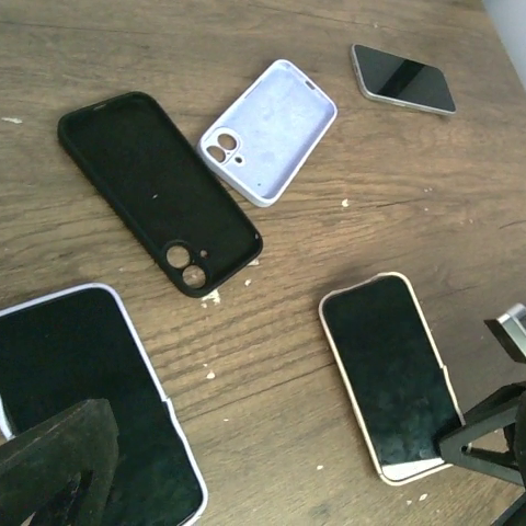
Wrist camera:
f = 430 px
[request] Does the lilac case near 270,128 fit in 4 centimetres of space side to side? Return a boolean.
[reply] false
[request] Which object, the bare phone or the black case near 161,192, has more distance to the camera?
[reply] the bare phone
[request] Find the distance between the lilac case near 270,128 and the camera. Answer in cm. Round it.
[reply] about 38 centimetres
